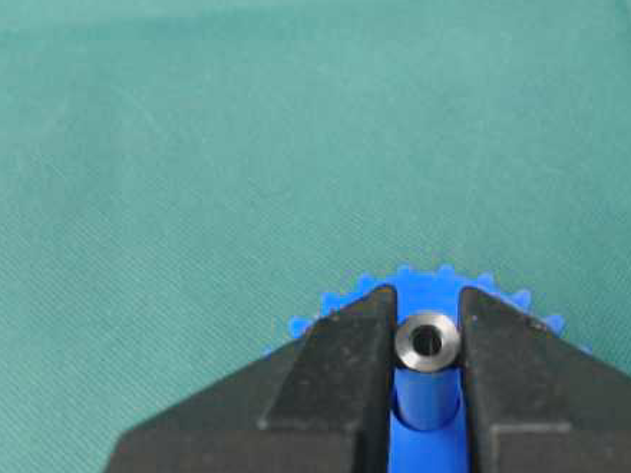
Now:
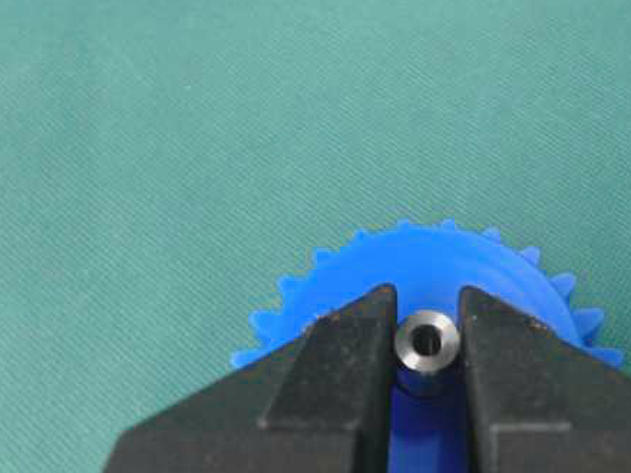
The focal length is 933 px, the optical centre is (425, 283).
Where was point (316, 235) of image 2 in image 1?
[323, 279]
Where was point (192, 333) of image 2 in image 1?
[208, 370]
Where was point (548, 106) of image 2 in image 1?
[541, 157]
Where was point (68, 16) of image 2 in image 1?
[91, 72]
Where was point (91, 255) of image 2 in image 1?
[113, 297]
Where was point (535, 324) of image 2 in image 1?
on the gripper
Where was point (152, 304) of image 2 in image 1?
[170, 343]
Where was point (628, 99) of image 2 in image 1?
[616, 151]
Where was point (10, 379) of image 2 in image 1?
[37, 413]
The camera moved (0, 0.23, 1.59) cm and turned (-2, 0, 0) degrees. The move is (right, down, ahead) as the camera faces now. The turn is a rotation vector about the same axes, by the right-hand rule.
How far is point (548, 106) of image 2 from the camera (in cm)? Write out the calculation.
Match in image 1: (541, 157)
Lens distortion: small
Corrected for the turn = (541, 157) rotated by (2, 0, 0) degrees = (542, 124)
Shift in y = 124 − 106 = 18 px
Pixels from centre = 124 − 283 = -159 px
Depth = (focal length × move down − pixels from centre × move ahead) / shift = (933 × 0.23 − (-159) × 1.59) / 18 = (214.59 − (-252.81)) / 18 = 467.4 / 18 = 26.0 cm
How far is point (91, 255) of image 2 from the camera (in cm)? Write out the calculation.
Match in image 1: (113, 297)
Lens distortion: small
Corrected for the turn = (113, 297) rotated by (2, 0, 0) degrees = (113, 264)
Shift in x = 113 − 91 = 22 px
Pixels from centre = 113 − 425 = -312 px
Depth = (focal length × move right − pixels from centre × move ahead) / shift = (933 × 0 − (-312) × 1.59) / 22 = (0 − (-496.08)) / 22 = 496.08 / 22 = 22.5 cm
